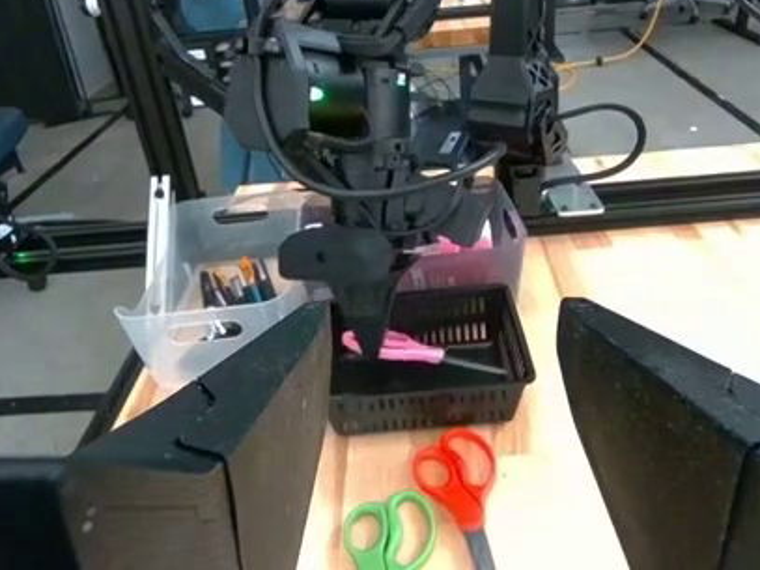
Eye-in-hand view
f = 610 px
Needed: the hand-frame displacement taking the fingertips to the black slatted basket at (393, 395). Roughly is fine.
Left: 2 cm, down: 19 cm, forward: 25 cm.
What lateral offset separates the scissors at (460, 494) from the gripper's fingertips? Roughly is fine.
Right: 3 cm.
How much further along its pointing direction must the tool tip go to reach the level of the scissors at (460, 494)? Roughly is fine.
Approximately 21 cm.
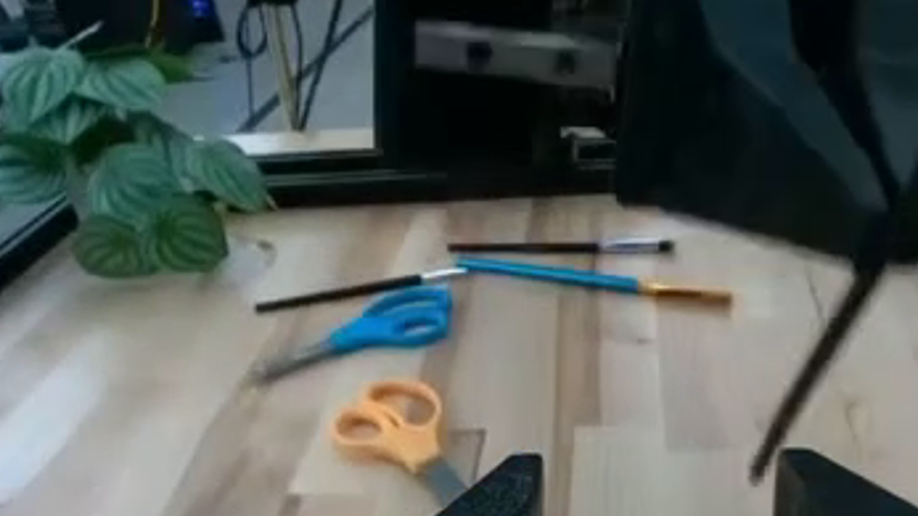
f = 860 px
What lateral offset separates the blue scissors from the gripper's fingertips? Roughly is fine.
Left: 11 cm.
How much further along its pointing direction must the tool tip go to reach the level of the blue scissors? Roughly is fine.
Approximately 38 cm.
